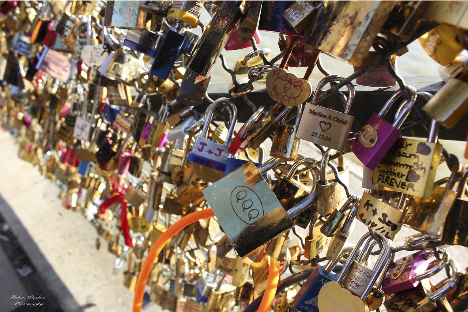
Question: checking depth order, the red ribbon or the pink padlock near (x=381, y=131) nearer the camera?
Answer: The nearer one is the pink padlock.

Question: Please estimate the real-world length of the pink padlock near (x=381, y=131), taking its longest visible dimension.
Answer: Around 2.4 in, longest side.

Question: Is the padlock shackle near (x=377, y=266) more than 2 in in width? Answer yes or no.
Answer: no

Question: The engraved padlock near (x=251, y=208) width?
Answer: I'd estimate 2.4 in.

